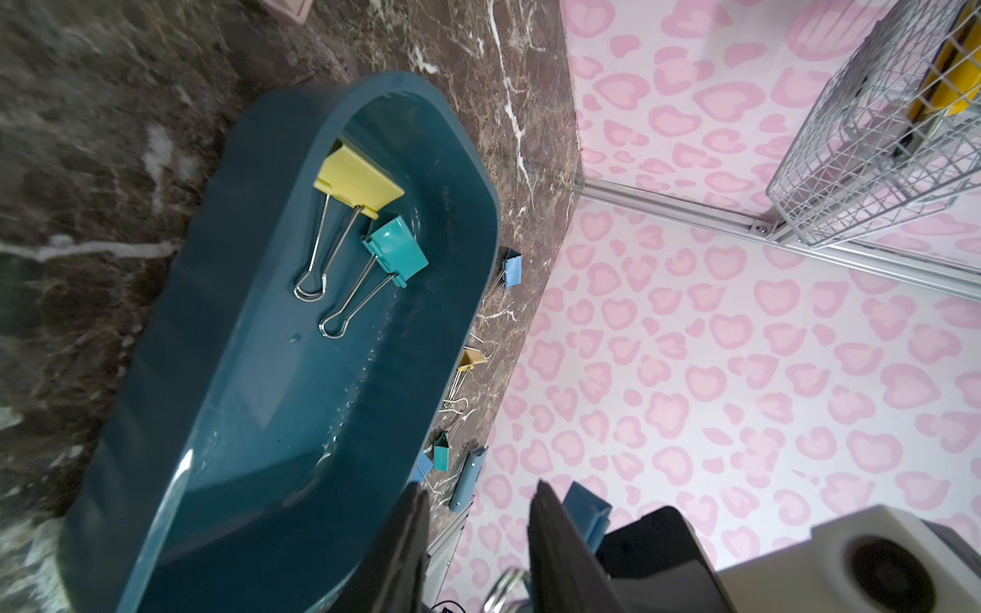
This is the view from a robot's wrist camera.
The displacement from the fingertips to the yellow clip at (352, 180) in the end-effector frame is 65 mm to the left, 62 mm up and 122 mm forward.
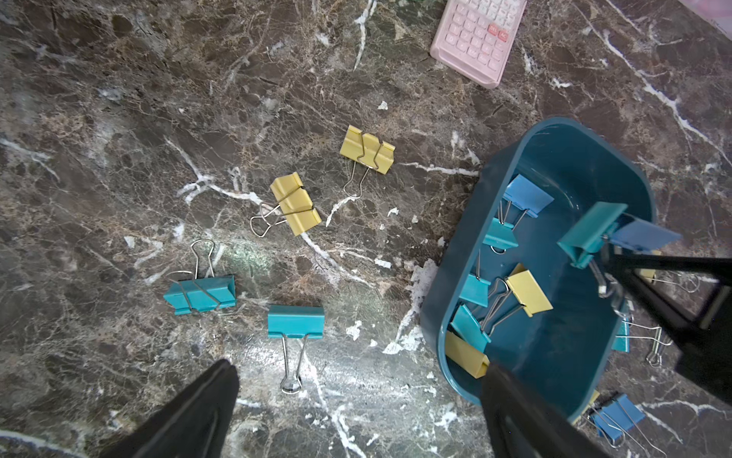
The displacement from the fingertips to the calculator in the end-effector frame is 125 mm to the right, 144 mm up and 259 mm forward.
